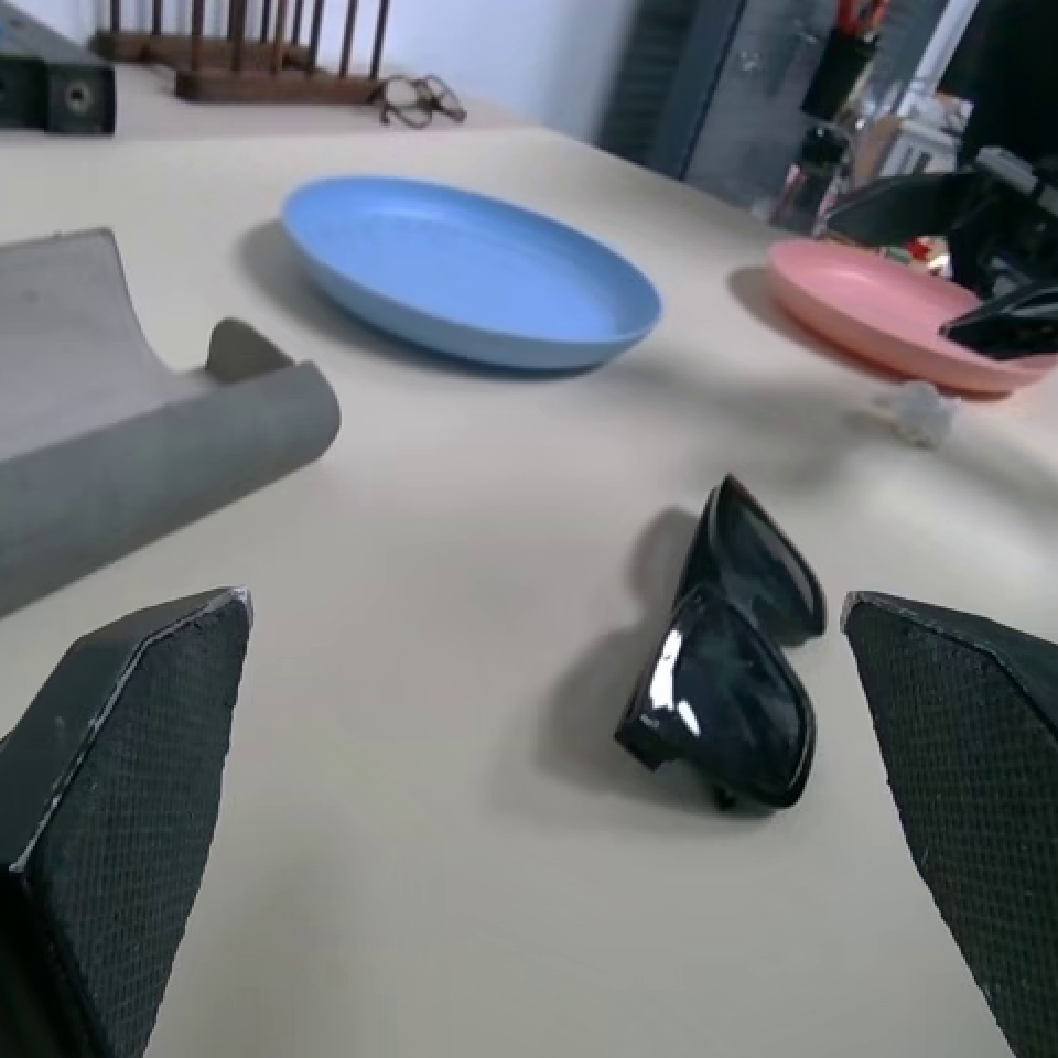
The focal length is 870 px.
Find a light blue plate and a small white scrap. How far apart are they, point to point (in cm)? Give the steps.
Light blue plate: pixel (474, 276), depth ≈ 46.0 cm
Small white scrap: pixel (920, 408), depth ≈ 43.7 cm
Offset in the image plane ≈ 23.8 cm
Depth offset = 46.0 - 43.7 = 2.3 cm
Distance = √(offset in the image plane² + depth offset²) = √(23.8² + 2.3²) = 23.9 cm
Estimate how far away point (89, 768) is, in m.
0.064
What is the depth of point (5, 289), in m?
0.277
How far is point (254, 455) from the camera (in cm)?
26.0
